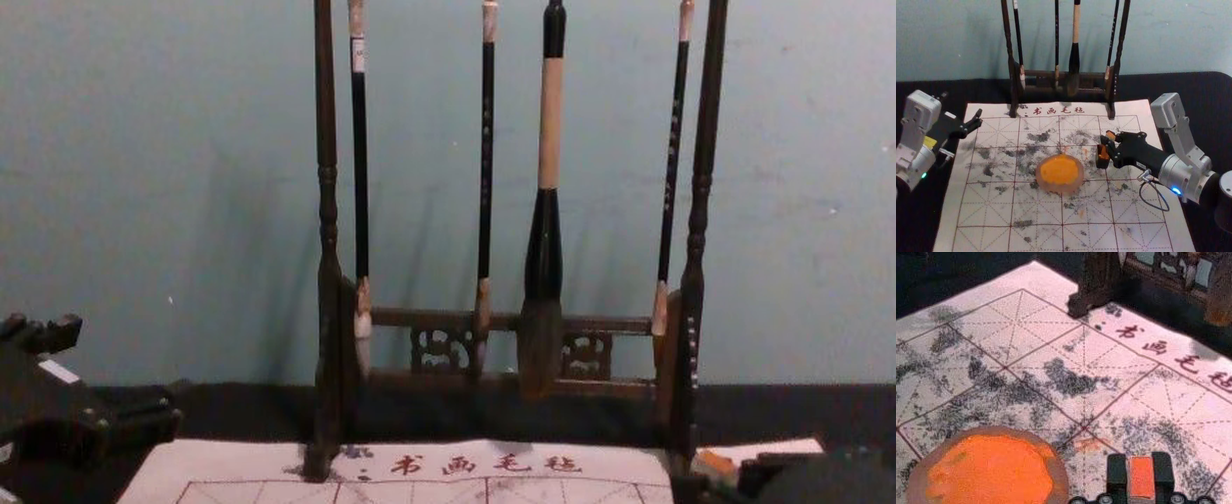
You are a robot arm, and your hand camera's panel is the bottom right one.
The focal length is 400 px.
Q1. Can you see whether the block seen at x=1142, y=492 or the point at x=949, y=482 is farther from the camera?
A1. the point at x=949, y=482

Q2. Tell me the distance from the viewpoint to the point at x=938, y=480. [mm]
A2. 273 millimeters

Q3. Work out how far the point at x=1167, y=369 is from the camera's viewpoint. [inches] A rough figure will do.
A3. 14 inches

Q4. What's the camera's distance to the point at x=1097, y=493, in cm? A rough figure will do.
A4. 27 centimeters

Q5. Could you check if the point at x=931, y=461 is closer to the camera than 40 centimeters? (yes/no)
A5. yes

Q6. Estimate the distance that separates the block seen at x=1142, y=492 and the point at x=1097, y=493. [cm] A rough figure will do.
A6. 13 centimeters

